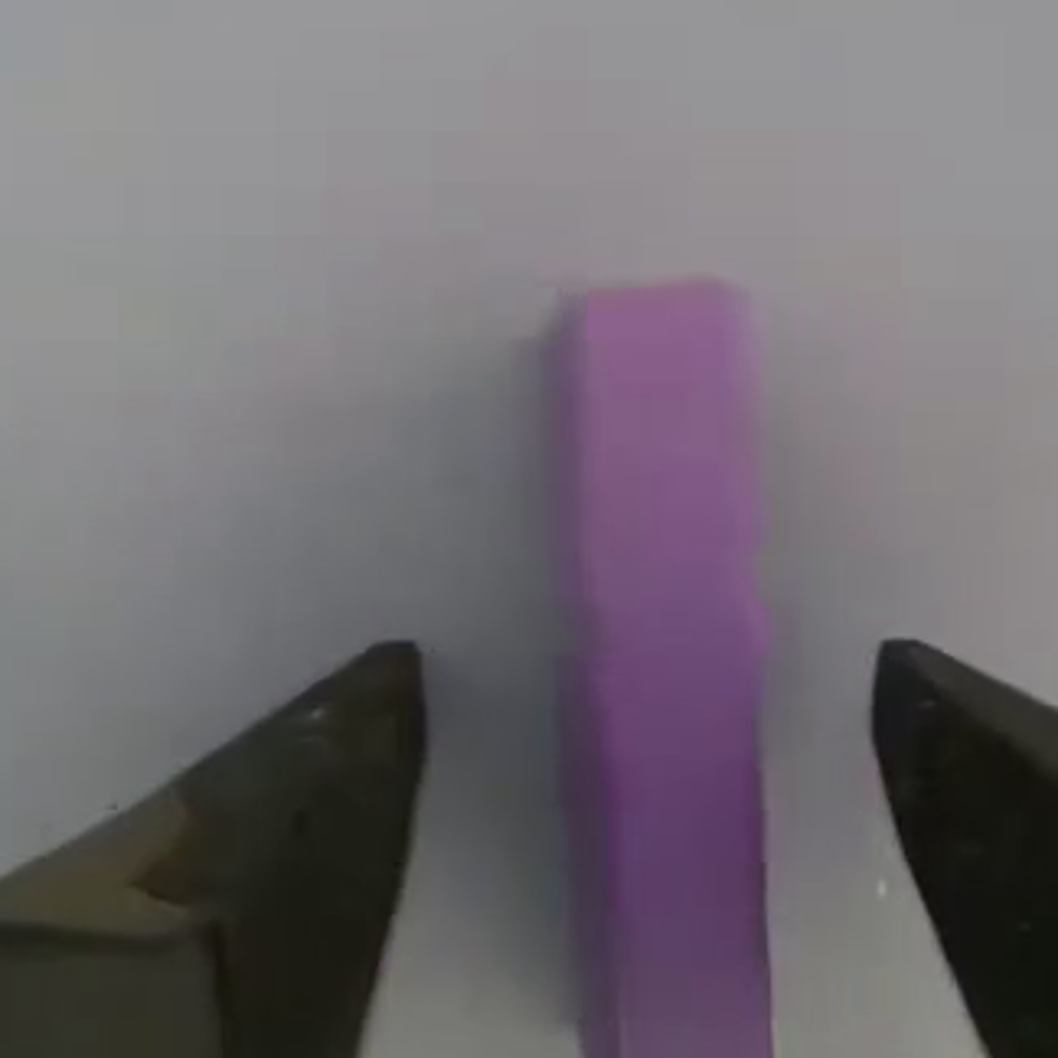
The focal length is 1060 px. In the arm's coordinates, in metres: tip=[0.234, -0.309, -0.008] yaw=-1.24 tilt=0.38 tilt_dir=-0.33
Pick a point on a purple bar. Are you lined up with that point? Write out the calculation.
Purple bar: at (657, 674)
Going straight down, the gripper lands at: (641, 704)
Offset right in the image ~ -0.006 m
Offset up in the image ~ 0.007 m
Image right, in the arm's axes = (cos(yaw), sin(yaw)) = (cos(-1.24), sin(-1.24)) = (0.325, -0.946)
Image up, in the arm's axes = (-sin(yaw), cos(yaw)) = (0.946, 0.325)
Move = offset right * image right + offset up * image up = -0.006 * (0.325, -0.946) + 0.007 * (0.946, 0.325) = (0.005, 0.008) m
New position = tip + move = (0.234, -0.309) + (0.005, 0.008) = (0.239, -0.301) m
Length of the move = sqrt(0.005**2 + 0.008**2) = 0.009 m
Lined up (within 0.02 m)? 0.009 < 0.02, so yes
